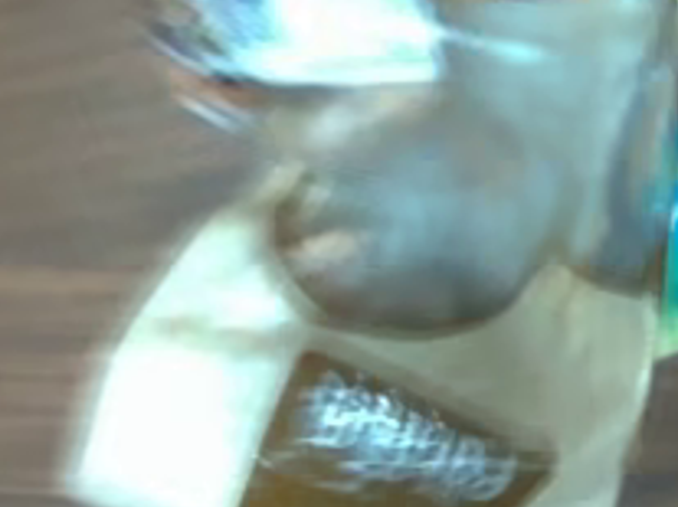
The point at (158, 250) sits 30.6 centimeters from the camera.
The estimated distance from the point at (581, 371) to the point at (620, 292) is 2.1 centimeters.
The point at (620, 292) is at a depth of 24.2 centimeters.
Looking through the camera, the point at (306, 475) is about 25.7 centimeters away.
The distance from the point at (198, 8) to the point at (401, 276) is 8.7 centimeters.
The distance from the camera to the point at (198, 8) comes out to 22.7 centimeters.
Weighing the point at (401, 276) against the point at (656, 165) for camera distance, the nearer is the point at (656, 165).
